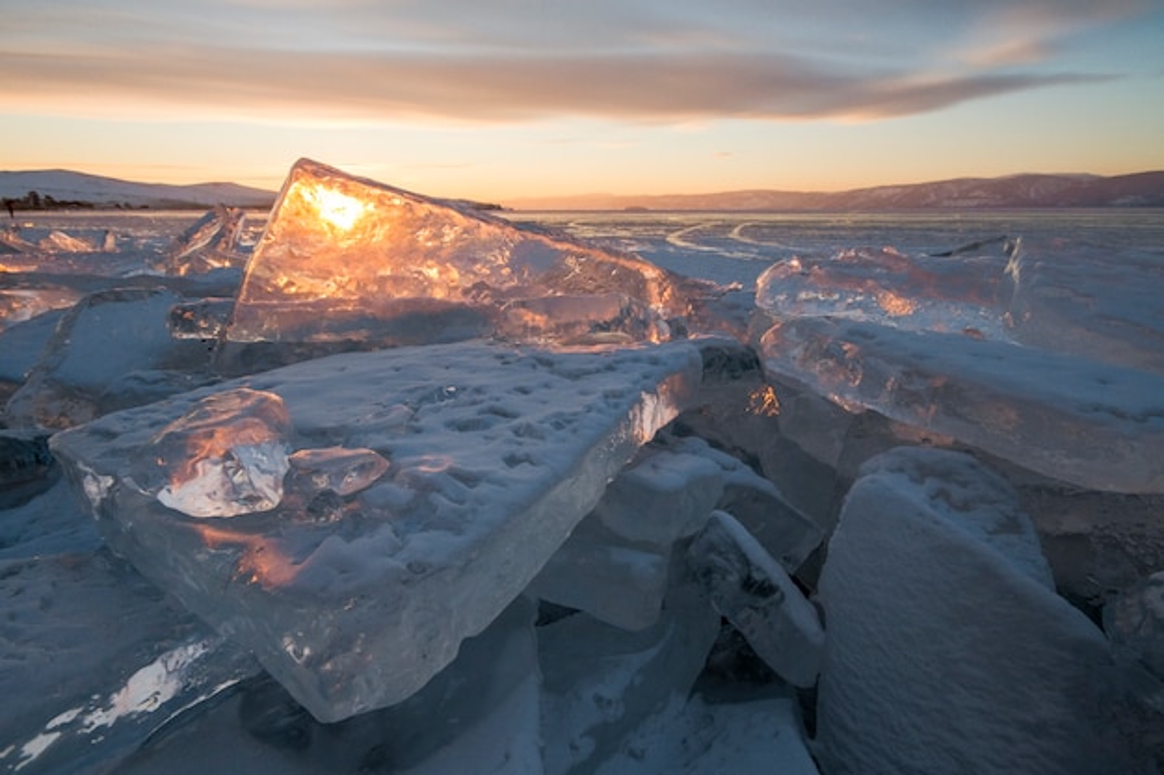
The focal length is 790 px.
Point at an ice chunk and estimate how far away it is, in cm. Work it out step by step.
Position in the image: (402, 526)
Edge pixels: (157, 582), (698, 381)
Size in the image = sqrt((698 - 157)**2 + (582 - 381)**2) = 577 px
Real size ~ 90.0 cm
Depth = focal length * real size / size in the image = 790 * 90.0 / 577 = 123.2 cm
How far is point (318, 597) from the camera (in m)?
1.01
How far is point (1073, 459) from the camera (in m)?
1.48
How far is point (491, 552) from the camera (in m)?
1.14
